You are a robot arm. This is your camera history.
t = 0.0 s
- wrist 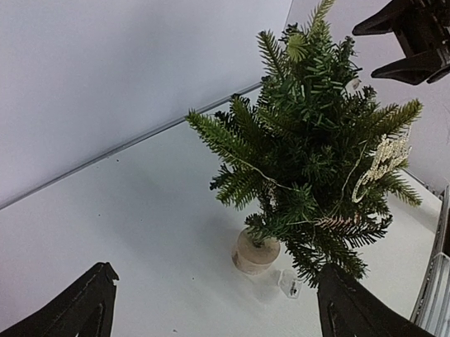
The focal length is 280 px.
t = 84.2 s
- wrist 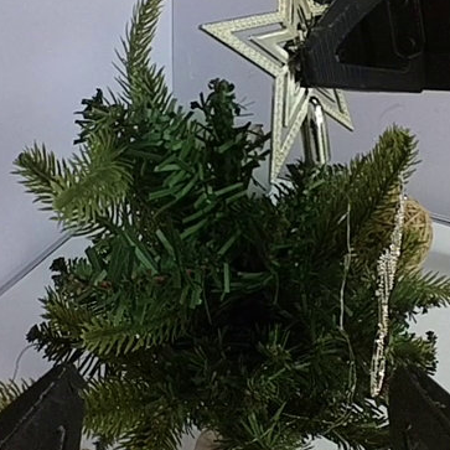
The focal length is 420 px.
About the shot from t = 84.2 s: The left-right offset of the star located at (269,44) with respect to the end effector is 10 millimeters right.
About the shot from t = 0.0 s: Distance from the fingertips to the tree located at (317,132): 177 millimeters.
